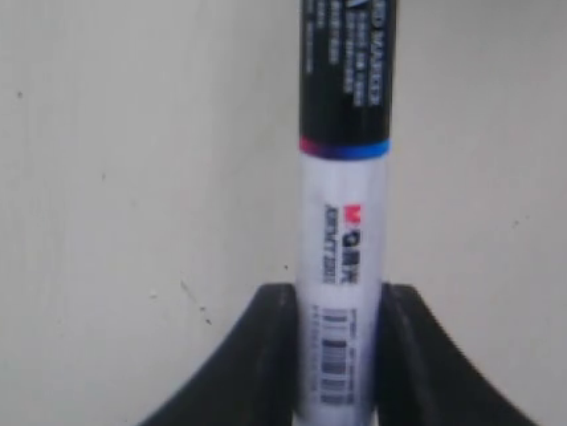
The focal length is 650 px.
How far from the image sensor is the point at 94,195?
201 millimetres

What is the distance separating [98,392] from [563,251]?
0.560 feet

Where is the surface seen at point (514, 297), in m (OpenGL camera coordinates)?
(0.067, -0.025, -0.189)

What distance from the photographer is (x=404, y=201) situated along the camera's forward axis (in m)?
0.179

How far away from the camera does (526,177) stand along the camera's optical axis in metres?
0.167

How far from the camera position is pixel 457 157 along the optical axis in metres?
0.168

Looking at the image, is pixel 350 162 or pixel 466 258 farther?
pixel 466 258

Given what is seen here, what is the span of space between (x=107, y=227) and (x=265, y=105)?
0.224 feet

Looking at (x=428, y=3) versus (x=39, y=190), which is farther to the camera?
(x=39, y=190)

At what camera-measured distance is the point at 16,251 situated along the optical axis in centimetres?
22.0

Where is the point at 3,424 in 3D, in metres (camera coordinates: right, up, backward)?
(-0.108, -0.081, -0.274)

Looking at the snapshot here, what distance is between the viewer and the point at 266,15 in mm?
158

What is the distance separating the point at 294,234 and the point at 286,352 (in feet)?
0.325

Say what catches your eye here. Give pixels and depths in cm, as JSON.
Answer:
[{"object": "marker", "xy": [341, 175], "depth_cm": 9.6}]

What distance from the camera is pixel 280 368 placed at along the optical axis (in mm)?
91

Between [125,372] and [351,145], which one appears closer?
[351,145]

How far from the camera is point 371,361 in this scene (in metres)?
0.110

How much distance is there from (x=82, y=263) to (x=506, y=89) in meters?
0.142
